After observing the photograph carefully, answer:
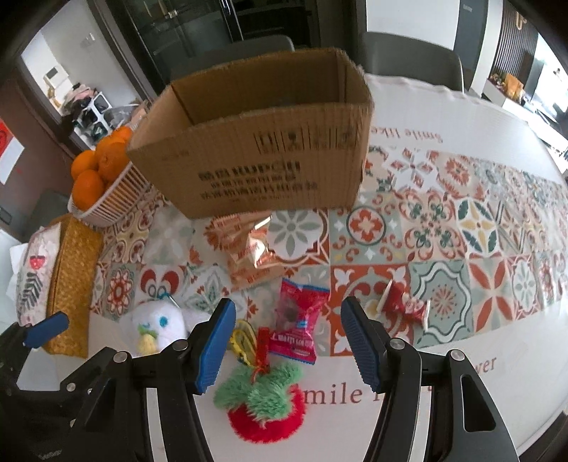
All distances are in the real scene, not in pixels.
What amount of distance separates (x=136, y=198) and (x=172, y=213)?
0.342 ft

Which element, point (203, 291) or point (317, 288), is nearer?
point (317, 288)

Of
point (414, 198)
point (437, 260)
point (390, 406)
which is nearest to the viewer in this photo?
point (390, 406)

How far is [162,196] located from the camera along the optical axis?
0.328 meters

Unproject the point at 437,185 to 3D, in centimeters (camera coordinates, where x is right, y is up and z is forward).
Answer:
(22.0, 8.7, 25.7)

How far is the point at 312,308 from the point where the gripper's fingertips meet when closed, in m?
0.077

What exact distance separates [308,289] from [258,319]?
0.218 feet

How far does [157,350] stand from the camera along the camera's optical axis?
6.81 inches

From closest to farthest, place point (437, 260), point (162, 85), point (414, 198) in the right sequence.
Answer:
point (437, 260), point (414, 198), point (162, 85)

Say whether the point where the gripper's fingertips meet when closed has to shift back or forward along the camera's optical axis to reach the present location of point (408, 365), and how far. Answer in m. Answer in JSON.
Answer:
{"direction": "back", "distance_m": 0.069}

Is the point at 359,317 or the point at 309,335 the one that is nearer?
the point at 359,317

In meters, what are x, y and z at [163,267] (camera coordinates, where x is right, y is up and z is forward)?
(-0.175, -0.031, 0.273)

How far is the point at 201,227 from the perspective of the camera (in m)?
0.287

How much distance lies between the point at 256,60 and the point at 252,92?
2.00 inches

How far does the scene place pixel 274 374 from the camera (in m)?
0.177

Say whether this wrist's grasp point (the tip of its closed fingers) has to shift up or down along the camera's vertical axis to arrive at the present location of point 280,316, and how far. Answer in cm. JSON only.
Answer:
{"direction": "down", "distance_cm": 3.6}

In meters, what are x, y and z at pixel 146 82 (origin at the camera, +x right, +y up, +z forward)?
(-1.022, 1.174, 1.001)

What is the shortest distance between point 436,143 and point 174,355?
43.4 cm

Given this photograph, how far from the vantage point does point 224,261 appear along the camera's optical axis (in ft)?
0.854

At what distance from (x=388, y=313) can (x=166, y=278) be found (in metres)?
0.281

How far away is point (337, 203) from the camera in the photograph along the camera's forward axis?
0.249 metres

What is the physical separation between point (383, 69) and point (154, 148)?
60.6 cm

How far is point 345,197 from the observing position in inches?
9.35

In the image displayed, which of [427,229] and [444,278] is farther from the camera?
[427,229]

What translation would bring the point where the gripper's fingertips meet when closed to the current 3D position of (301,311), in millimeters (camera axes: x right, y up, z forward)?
(12, -25, 69)

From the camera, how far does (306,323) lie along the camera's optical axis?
0.193 m

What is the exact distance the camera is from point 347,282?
0.752ft
